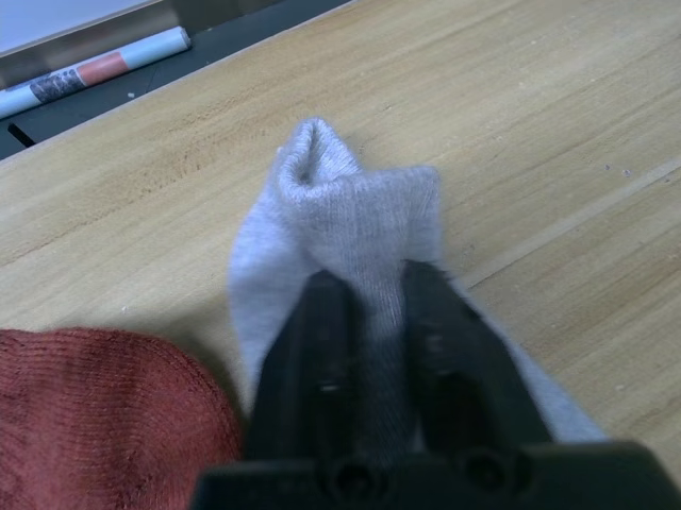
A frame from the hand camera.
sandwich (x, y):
Not in view
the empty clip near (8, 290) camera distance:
No empty clip in view
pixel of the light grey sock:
(341, 227)
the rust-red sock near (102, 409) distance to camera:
9.5 cm
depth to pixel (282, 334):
8.2 cm
